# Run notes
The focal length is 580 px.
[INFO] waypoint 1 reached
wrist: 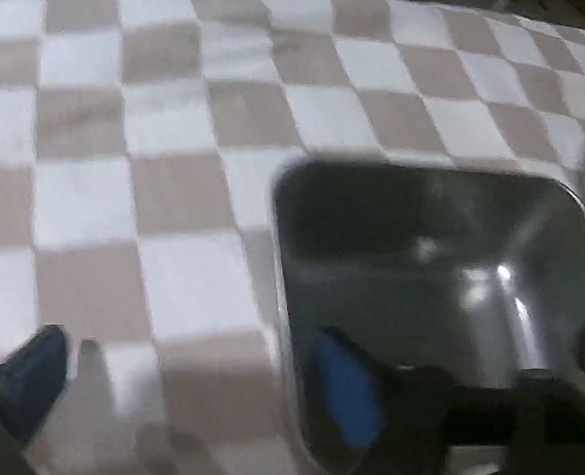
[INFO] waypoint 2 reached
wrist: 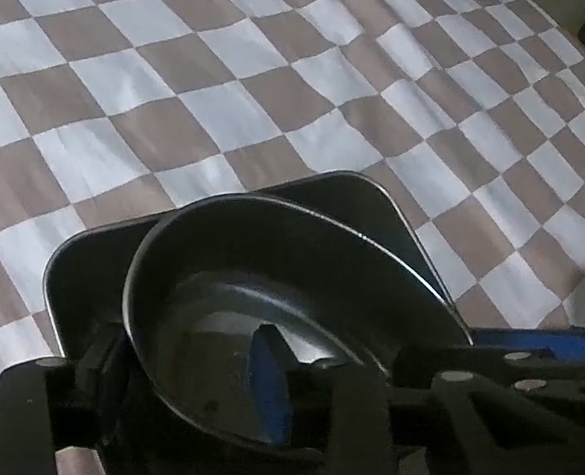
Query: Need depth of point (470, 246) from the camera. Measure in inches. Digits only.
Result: 11.8
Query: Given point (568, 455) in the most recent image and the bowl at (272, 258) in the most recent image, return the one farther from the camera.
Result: bowl at (272, 258) in the most recent image
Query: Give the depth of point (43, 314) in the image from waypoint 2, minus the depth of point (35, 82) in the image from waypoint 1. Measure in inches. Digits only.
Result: -1.3
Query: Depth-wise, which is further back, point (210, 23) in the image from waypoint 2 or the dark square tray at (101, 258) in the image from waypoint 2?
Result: point (210, 23) in the image from waypoint 2
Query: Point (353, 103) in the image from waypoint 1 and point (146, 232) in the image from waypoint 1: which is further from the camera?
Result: point (353, 103) in the image from waypoint 1
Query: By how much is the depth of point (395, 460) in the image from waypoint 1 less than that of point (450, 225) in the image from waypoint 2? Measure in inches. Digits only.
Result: 8.9
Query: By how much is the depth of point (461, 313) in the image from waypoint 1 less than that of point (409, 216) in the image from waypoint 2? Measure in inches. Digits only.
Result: 2.7
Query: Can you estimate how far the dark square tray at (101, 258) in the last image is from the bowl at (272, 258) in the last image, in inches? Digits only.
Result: 2.2
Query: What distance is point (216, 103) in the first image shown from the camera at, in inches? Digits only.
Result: 10.2
